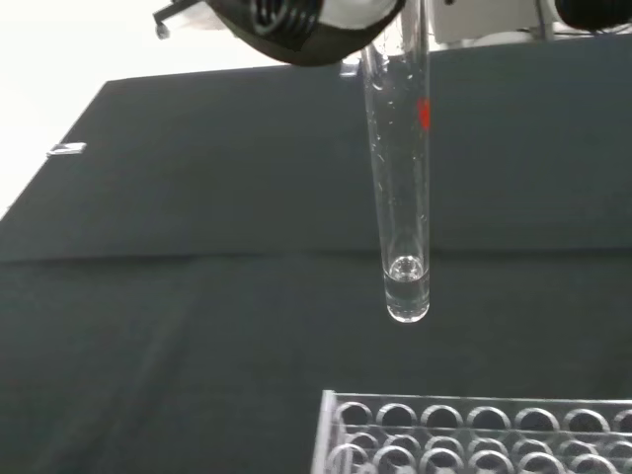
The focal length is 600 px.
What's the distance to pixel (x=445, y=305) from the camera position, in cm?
It's about 46 centimeters away.

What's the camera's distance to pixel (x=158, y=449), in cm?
Approximately 42 centimeters.

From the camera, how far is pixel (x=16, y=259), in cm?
Roughly 60 centimeters from the viewpoint.

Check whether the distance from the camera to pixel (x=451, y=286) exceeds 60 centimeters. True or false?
False

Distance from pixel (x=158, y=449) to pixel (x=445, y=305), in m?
Close to 0.23 meters.

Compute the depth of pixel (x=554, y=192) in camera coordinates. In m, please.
The depth is 0.52 meters.

